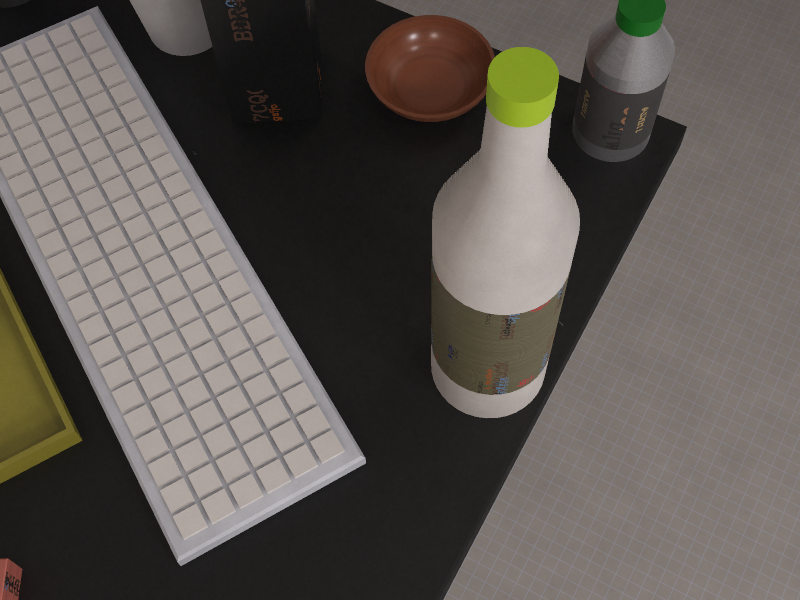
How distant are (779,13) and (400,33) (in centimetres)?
104.0

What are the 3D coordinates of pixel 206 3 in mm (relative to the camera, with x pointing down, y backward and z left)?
(-192, -711, 125)

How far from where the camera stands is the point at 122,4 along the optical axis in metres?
0.882

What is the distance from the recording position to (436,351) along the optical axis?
676 mm

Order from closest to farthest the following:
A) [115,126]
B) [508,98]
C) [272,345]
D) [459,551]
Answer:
[508,98] → [459,551] → [272,345] → [115,126]

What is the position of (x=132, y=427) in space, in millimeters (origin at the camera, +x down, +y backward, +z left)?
(81, -697, 170)

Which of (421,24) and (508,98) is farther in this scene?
(421,24)

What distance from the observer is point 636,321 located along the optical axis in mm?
1436

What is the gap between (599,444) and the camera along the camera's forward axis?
1359mm

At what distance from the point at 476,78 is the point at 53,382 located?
377mm

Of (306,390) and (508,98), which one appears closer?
(508,98)

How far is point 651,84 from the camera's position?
727 mm

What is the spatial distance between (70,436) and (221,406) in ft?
0.320

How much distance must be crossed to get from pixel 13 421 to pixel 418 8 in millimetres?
1143

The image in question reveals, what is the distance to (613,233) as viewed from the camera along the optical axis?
2.541ft

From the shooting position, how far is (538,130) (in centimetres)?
47.8

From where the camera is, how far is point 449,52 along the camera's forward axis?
33.20 inches
